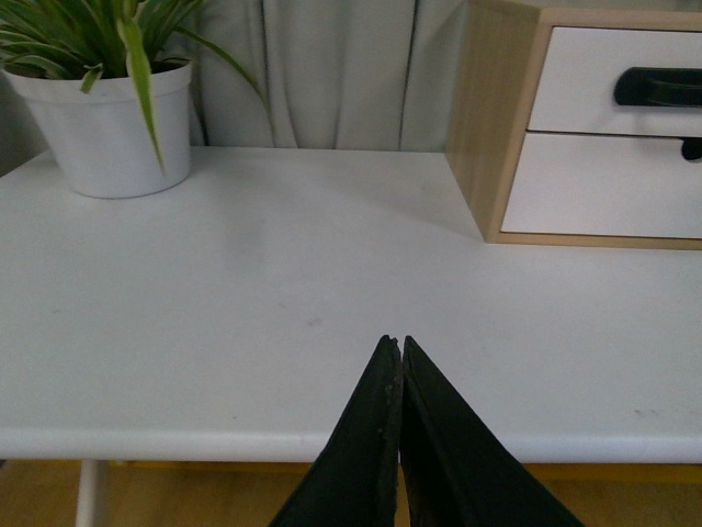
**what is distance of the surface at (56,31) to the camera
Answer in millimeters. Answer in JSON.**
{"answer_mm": 399}

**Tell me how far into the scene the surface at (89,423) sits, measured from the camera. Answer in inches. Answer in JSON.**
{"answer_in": 10.3}

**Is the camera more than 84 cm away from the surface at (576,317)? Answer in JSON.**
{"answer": false}

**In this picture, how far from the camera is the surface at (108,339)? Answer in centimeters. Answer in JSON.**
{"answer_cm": 32.1}

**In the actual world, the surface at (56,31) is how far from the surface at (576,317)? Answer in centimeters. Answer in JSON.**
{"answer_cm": 52.6}

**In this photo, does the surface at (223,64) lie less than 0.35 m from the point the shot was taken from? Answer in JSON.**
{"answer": false}

